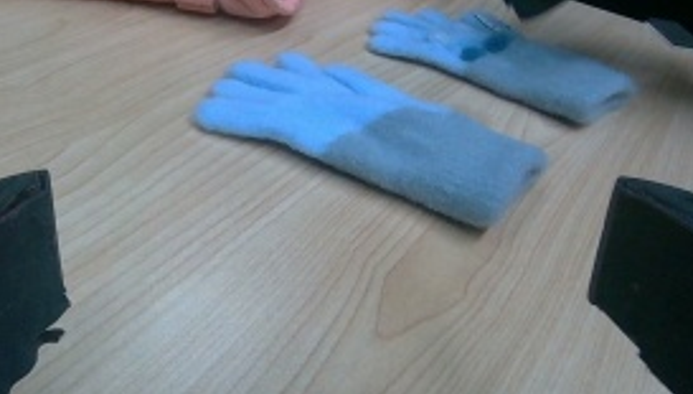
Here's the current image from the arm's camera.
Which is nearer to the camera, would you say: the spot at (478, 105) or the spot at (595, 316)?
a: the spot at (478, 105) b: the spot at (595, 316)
b
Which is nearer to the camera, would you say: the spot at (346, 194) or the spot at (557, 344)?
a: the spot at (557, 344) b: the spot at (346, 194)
a
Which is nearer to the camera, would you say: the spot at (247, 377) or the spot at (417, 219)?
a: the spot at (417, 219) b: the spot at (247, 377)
b
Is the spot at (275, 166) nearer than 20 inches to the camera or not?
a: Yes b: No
a
